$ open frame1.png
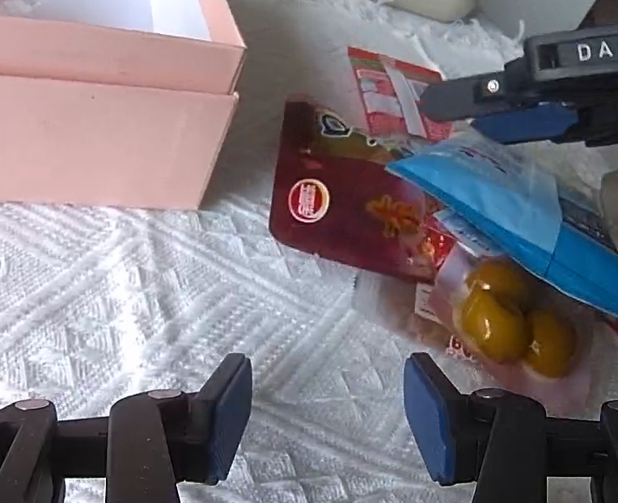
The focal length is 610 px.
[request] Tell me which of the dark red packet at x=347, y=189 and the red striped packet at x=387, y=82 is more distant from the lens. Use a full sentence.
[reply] Comparing the dark red packet at x=347, y=189 with the red striped packet at x=387, y=82, the object at greater depth is the red striped packet.
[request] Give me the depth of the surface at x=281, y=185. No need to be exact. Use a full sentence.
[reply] Relative to the camera, the surface at x=281, y=185 sits at a depth of 10 inches.
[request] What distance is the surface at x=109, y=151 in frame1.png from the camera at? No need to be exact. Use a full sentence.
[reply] The camera's distance to the surface at x=109, y=151 in frame1.png comes out to 7 inches.
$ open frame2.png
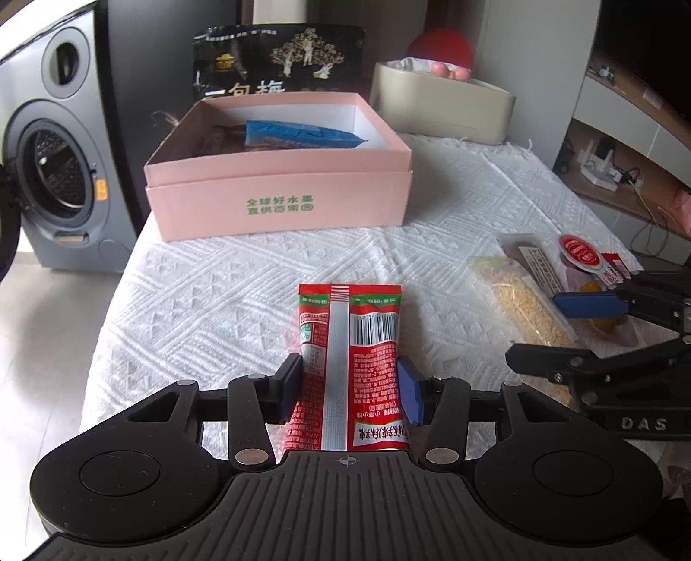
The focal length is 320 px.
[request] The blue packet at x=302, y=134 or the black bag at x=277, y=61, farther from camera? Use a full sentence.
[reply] For the blue packet at x=302, y=134 versus the black bag at x=277, y=61, the deeper object is the black bag.
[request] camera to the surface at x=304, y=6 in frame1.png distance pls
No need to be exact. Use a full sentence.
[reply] The estimated depth of the surface at x=304, y=6 in frame1.png from the camera is 15 inches.
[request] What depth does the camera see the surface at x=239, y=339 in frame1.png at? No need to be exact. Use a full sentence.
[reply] The surface at x=239, y=339 in frame1.png is at a depth of 7 inches.
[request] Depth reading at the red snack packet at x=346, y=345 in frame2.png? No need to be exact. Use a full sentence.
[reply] Relative to the camera, the red snack packet at x=346, y=345 in frame2.png sits at a depth of 6 inches.
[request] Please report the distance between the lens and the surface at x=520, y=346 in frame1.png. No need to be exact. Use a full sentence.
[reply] Seen from the camera, the surface at x=520, y=346 in frame1.png lies at a depth of 9 inches.
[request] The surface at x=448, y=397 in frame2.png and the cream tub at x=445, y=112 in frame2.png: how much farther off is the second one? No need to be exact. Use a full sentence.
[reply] How much farther the cream tub at x=445, y=112 in frame2.png is than the surface at x=448, y=397 in frame2.png from the camera: 13 inches.
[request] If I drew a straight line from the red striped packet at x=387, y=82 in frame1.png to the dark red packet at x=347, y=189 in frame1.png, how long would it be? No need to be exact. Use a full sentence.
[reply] In the real scene, the red striped packet at x=387, y=82 in frame1.png and the dark red packet at x=347, y=189 in frame1.png are separated by 5 inches, point to point.
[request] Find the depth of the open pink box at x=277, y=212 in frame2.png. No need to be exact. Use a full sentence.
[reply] Along the camera's viewing axis, the open pink box at x=277, y=212 in frame2.png is 9 inches out.
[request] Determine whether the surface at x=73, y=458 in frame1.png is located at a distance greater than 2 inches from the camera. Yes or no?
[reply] Yes
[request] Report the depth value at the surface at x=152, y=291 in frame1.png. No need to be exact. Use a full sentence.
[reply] From the lens, the surface at x=152, y=291 in frame1.png is about 7 inches away.
